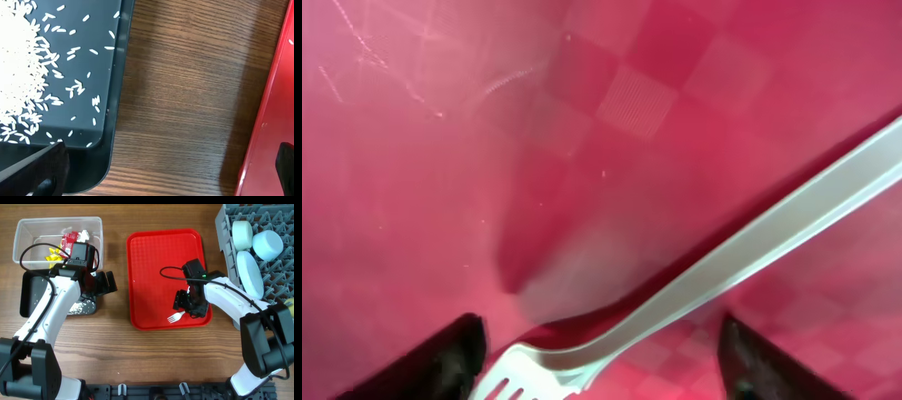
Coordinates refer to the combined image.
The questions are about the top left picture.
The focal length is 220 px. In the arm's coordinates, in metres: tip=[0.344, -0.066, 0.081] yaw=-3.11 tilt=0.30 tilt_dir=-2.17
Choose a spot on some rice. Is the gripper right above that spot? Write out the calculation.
Rice: at (2, 56)
Going straight down, the gripper lands at: (154, 93)
Gap right in the image ≈ -0.110 m
Gap up in the image ≈ 0.032 m
Image right, in the arm's axes = (cos(yaw), sin(yaw)) = (cos(-3.11), sin(-3.11)) = (-1.000, -0.032)
Image up, in the arm's axes = (-sin(yaw), cos(yaw)) = (0.032, -1.000)
Move = gap right · image right + gap up · image up = -0.110 · (-1.000, -0.032) + 0.032 · (0.032, -1.000) = (0.111, -0.028) m
New position = tip + move = (0.344, -0.066) + (0.111, -0.028) = (0.455, -0.094) m
Distance to move = √(0.111² + (-0.028)²) = 0.114 m
Lined up (within 0.02 m)? 0.114 ≥ 0.02, so no
